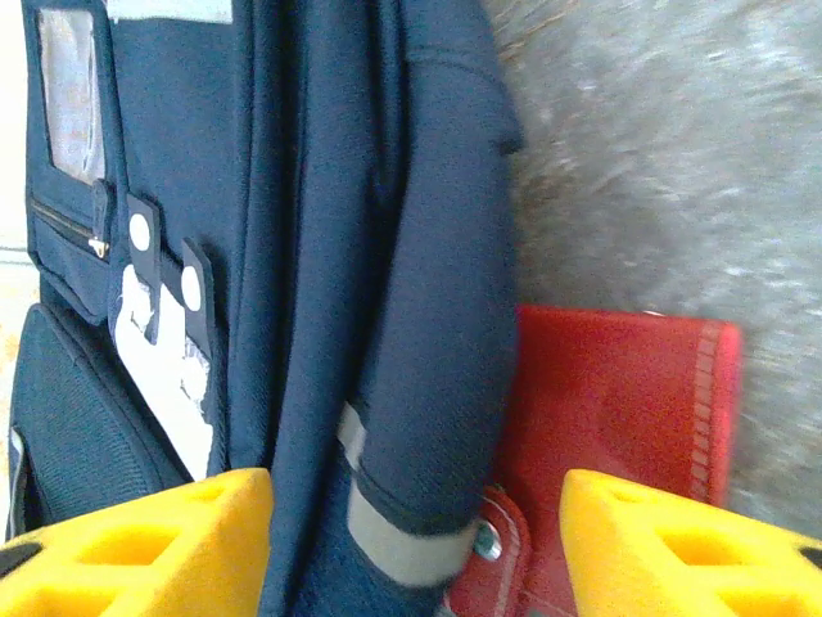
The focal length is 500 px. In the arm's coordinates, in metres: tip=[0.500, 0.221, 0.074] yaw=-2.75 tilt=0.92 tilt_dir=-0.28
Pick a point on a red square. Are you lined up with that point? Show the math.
Red square: pixel (617, 411)
Going straight down, the gripper lands at: (436, 487)
Gap right in the image: about 0.022 m
Gap up in the image: about 0.014 m
Image right, in the arm's axes = (cos(yaw), sin(yaw)) = (cos(-2.75), sin(-2.75)) = (-0.924, -0.382)
Image up, in the arm's axes = (-sin(yaw), cos(yaw)) = (0.382, -0.924)
Move = gap right * image right + gap up * image up = 0.022 * (-0.924, -0.382) + 0.014 * (0.382, -0.924) = (-0.015, -0.021) m
Goal = tip + move = (0.500, 0.221) + (-0.015, -0.021) = (0.485, 0.200) m
Length of the move = sqrt((-0.015)^2 + (-0.021)^2) = 0.026 m
Lined up (within 0.02 m)? 0.026 >= 0.02, so no
